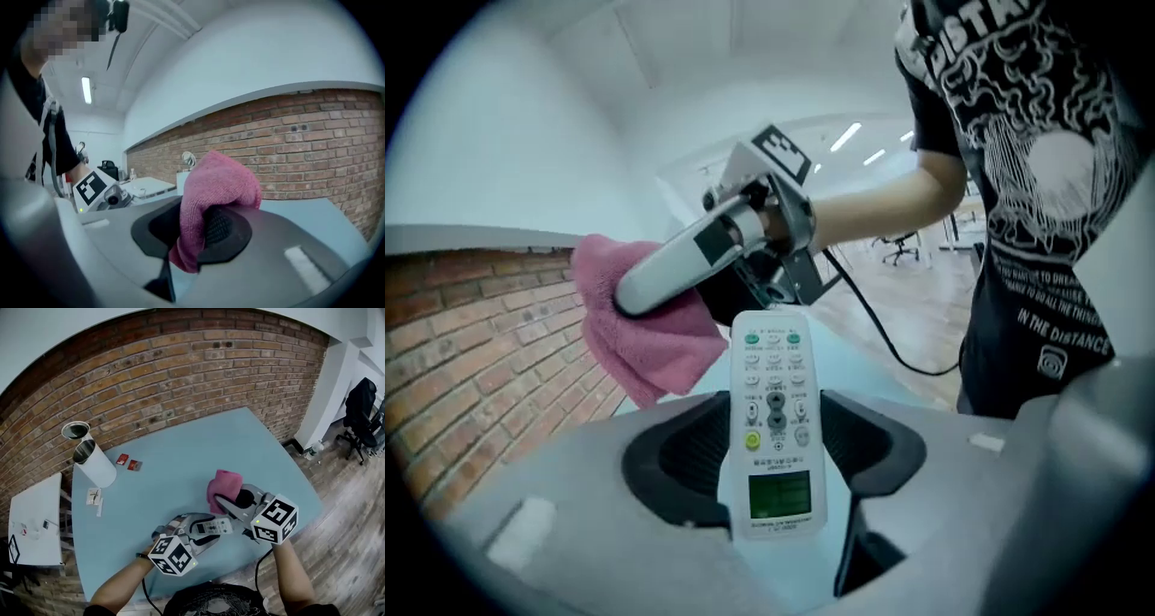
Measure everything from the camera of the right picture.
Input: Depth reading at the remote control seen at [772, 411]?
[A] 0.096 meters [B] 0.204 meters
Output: [A] 0.096 meters
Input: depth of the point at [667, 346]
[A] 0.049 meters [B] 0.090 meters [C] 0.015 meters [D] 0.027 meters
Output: [B] 0.090 meters
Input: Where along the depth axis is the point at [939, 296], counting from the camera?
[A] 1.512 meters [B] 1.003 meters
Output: [A] 1.512 meters
